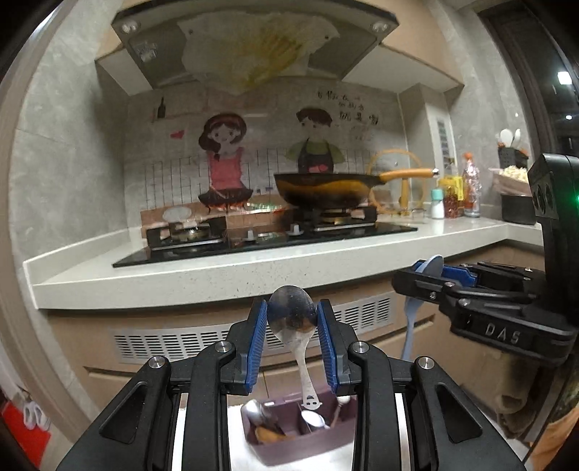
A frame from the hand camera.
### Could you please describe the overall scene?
The view shows a kitchen with a pale countertop, a gas stove bearing a dark pan, and a range hood above a wall decorated with cartoon figures. In the foreground, black gripper fingers hold a metal utensil over a purple container that has other utensils in it. Bottles and other kitchen items stand on the counter at the right.

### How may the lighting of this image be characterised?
Bright indoor lighting.

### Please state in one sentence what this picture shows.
A black two-fingered gripper holds a metal utensil above a compartmented container, with a kitchen counter and stove in the background.

### is the point at (404, 197) nearer to camera compared to the pale stone tabletop at (224, 279)
Reply YES or NO.
NO.

### Can you tell how far the dark wok at (325, 190) is from the camera in mm? No need to be exact.
Roughly 549 mm.

